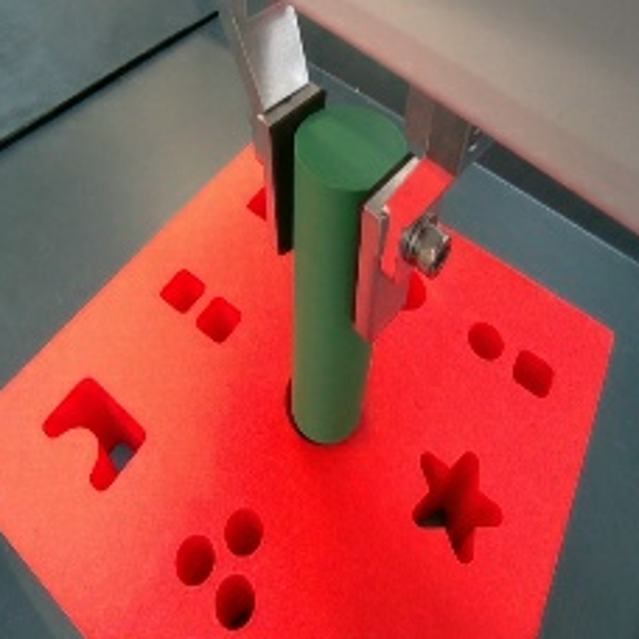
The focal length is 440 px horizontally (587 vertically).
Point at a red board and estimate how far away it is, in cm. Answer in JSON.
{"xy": [236, 561], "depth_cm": 16.9}
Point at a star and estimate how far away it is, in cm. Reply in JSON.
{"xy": [452, 500], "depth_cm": 21.6}
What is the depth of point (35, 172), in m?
0.341
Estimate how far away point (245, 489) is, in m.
0.182
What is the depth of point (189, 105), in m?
0.387
